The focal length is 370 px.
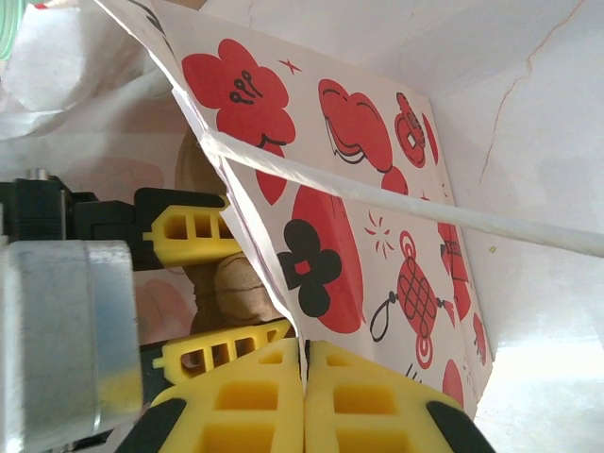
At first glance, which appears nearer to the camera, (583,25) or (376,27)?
(583,25)

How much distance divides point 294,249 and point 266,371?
0.038m

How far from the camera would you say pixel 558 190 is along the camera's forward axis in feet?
0.799

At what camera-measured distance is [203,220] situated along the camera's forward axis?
0.166 metres

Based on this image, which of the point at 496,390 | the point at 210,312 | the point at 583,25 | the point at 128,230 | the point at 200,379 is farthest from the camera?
the point at 496,390

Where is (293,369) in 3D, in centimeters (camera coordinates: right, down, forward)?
(-0.1, 2.9, 7.5)

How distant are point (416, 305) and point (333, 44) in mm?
251

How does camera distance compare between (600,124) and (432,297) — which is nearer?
(432,297)

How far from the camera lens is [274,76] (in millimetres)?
129

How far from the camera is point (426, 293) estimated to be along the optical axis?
177 mm

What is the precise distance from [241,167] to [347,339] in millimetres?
61

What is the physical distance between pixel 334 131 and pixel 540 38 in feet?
0.622

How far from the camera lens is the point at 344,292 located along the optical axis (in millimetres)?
117

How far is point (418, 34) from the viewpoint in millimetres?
282

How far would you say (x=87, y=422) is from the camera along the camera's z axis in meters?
0.076

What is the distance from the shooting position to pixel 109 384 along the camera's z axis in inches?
3.12

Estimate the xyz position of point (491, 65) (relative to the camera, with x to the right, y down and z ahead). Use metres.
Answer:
(0.134, -0.113, 0.257)
